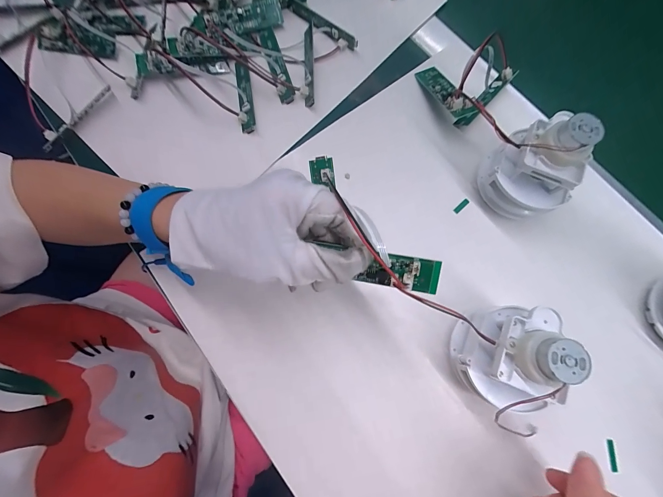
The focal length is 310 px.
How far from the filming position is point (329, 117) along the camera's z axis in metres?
0.301

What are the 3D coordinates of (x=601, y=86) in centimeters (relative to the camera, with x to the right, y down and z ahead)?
(48.4, -29.1, 55.4)

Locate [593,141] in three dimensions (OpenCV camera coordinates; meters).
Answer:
(0.174, -0.071, 0.205)

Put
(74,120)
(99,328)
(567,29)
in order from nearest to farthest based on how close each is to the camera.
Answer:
(74,120) < (99,328) < (567,29)

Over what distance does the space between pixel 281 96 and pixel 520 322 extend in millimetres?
283

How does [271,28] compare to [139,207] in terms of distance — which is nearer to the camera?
[139,207]

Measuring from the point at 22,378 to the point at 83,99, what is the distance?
0.252 meters

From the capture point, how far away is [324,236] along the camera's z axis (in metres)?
0.192

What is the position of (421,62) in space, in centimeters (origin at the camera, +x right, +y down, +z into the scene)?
(9.4, -19.3, 32.1)

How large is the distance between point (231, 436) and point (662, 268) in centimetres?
47.5

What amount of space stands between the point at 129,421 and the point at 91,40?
1.214ft

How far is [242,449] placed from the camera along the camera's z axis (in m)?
0.404

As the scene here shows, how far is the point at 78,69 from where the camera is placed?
31.3 centimetres

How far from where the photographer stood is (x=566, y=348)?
172mm

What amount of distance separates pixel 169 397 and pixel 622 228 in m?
0.466

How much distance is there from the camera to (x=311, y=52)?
30.8cm

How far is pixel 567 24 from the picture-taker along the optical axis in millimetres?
523

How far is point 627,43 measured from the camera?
1.769ft

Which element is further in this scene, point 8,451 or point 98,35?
point 98,35

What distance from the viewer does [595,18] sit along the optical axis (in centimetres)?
54.0

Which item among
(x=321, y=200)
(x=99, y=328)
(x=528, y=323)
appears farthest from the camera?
(x=99, y=328)

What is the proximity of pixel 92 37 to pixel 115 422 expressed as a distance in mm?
365

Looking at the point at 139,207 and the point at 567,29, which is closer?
the point at 139,207
